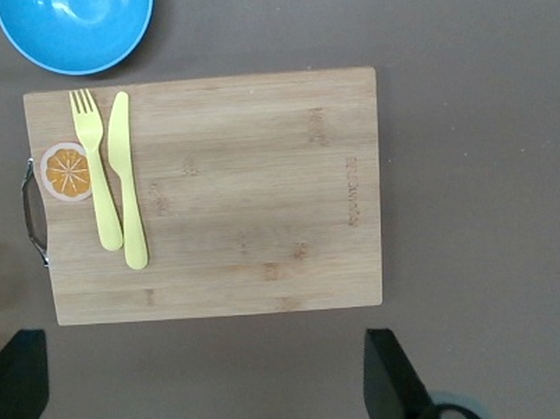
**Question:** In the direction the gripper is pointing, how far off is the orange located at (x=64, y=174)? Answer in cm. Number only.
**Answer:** 34.8

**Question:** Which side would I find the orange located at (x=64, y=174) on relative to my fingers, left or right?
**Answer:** left

